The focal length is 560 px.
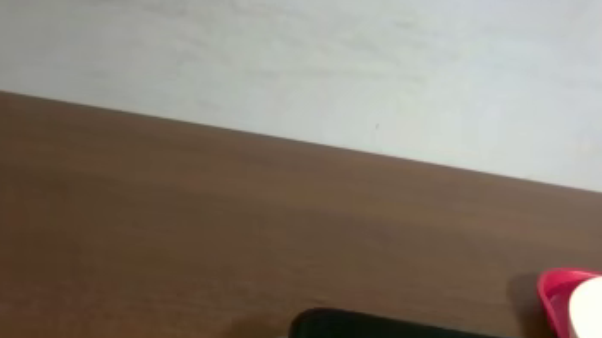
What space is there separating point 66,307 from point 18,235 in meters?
0.087

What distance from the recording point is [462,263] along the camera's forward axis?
479 mm

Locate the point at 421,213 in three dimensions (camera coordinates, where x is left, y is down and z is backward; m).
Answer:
(-0.117, 0.044, -0.547)

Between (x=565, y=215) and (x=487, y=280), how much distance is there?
204 mm

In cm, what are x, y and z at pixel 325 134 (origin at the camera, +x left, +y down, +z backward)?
(-2.7, -3.8, -64.8)

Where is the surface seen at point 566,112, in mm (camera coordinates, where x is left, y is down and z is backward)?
(-301, -63, -641)

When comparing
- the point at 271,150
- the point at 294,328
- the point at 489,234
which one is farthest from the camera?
the point at 271,150

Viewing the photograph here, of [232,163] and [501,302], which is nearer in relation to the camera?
[501,302]

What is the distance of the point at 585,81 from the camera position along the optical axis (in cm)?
62.6

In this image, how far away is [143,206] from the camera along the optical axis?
1.507 feet

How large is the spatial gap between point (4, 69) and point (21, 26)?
0.178 ft

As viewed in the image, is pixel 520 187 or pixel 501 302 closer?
pixel 501 302

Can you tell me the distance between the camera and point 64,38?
1.939ft

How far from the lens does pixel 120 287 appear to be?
1.192 ft

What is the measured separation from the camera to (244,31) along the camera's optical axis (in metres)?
0.593

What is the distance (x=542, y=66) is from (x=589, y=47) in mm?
50

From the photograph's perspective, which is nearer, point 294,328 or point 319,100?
point 294,328

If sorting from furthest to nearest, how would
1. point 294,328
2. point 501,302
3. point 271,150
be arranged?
1. point 271,150
2. point 501,302
3. point 294,328

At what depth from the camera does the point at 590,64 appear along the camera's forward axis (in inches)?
24.30

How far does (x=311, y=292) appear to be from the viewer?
401mm

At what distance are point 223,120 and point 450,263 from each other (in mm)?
301

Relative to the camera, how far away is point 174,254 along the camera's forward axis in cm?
40.9

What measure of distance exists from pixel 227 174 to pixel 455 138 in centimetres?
27.8
